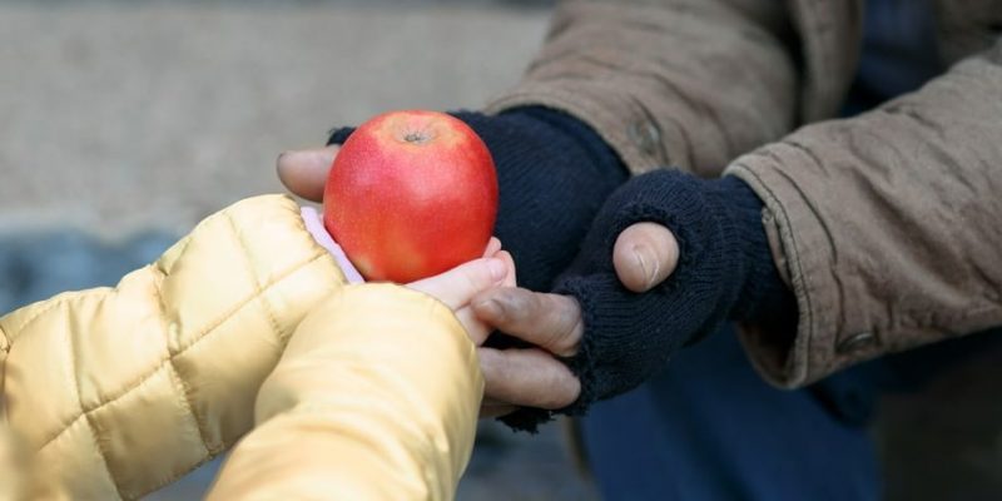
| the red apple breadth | 7.8 cm |
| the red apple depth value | 85.9 cm |
